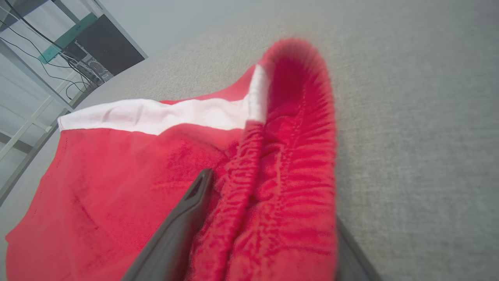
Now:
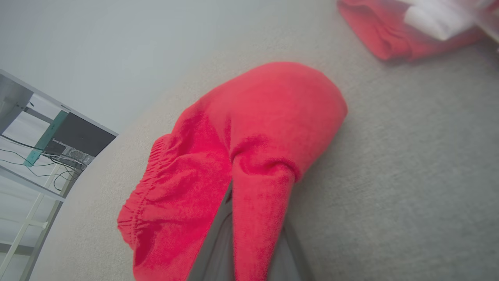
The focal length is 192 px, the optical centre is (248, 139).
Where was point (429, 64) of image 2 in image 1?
out of view
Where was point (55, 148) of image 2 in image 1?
[75, 51]
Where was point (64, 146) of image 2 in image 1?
[85, 54]
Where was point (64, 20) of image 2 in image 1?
out of view
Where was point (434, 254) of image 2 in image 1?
out of view
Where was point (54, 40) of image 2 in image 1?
out of view
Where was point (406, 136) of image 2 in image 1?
out of view
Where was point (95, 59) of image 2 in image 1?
out of view
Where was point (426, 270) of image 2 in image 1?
out of view
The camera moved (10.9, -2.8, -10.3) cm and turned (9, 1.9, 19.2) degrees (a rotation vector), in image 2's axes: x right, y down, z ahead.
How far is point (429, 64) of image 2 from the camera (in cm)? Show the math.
Same point in image 1: out of view, so can't triangulate
Estimated depth ≈ 11.5 cm
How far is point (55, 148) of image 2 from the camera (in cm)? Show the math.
Same point in image 1: (75, 51)
Lens distortion: too large to triangulate
Estimated depth ≈ 99.4 cm
